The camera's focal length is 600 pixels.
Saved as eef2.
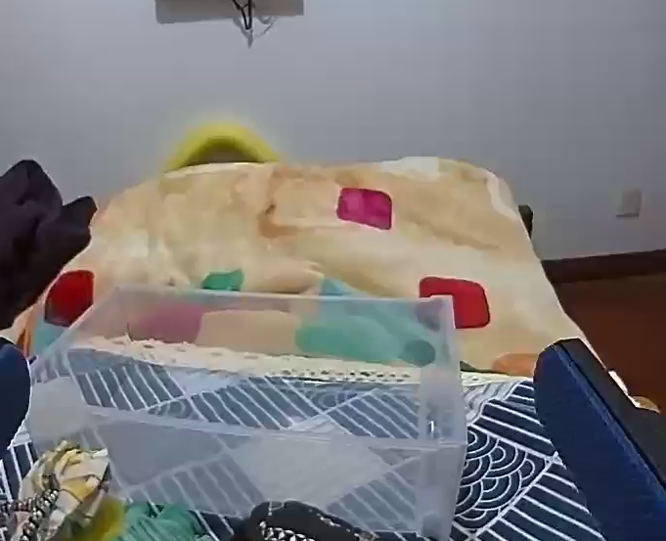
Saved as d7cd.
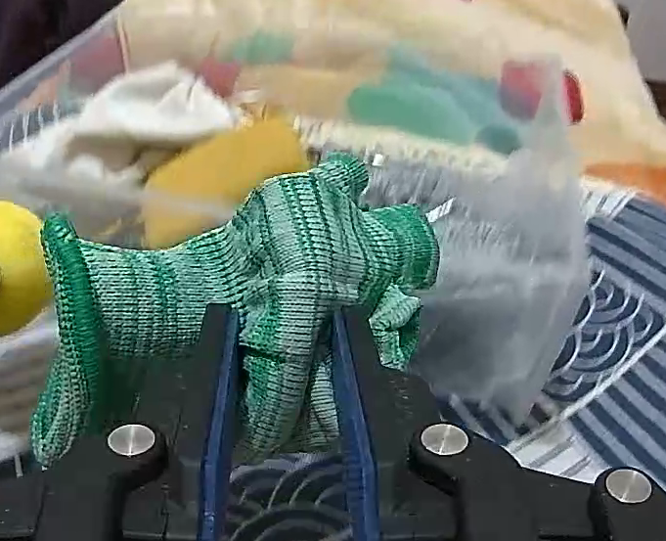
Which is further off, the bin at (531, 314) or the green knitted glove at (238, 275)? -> the bin
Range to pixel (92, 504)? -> 0.2 ft
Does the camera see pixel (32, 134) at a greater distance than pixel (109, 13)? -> no
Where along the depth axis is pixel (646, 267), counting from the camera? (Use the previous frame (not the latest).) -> 6.2 ft
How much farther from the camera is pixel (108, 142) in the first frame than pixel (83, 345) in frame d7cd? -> 5.2 ft
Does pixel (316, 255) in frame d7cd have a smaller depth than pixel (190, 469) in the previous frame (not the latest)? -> yes
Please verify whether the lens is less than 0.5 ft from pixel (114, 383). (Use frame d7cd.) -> yes
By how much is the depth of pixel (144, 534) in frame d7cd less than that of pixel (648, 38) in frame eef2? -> 5.0 ft
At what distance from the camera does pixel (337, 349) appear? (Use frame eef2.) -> 1.5 ft
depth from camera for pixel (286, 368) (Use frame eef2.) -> 1.6 ft
